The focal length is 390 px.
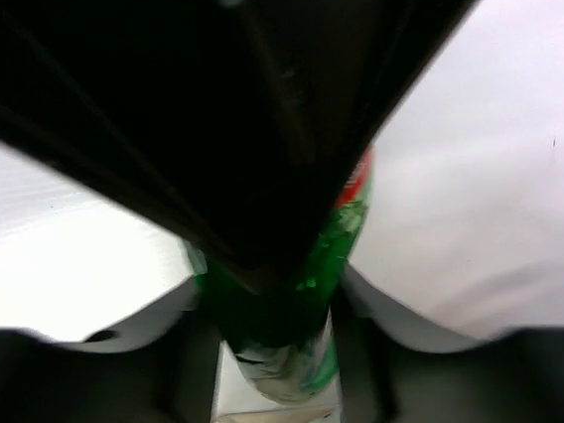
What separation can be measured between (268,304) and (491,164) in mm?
249

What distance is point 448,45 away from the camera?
0.28m

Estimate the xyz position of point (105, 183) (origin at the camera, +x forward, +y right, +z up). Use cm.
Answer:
(4.6, -2.1, 0.3)

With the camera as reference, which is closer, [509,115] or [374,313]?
[374,313]

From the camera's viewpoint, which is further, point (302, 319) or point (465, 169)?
point (465, 169)

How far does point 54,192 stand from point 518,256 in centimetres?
31.0

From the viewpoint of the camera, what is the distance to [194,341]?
73mm

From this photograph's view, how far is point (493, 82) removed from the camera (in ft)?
0.94

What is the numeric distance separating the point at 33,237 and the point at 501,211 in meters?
0.30

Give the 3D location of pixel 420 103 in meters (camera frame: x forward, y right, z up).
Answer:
(0.270, 0.096, 0.075)

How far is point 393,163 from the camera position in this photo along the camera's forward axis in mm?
262

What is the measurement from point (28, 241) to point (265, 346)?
168mm

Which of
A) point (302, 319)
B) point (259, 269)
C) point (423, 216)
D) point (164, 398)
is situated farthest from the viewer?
point (423, 216)

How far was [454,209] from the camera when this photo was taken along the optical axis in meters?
0.27

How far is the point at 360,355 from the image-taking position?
0.202 feet

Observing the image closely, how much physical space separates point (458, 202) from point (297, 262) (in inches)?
8.79

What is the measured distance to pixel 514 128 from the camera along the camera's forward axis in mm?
288

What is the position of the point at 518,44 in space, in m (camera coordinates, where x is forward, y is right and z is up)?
(0.294, 0.180, 0.127)

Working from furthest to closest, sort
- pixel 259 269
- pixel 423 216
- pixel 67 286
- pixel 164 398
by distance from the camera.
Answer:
pixel 423 216 > pixel 67 286 > pixel 259 269 > pixel 164 398

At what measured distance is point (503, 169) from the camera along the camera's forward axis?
0.930 feet

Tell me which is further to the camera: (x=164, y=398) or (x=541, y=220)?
(x=541, y=220)

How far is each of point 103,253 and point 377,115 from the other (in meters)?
0.20

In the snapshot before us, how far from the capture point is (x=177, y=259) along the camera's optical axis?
0.23 meters
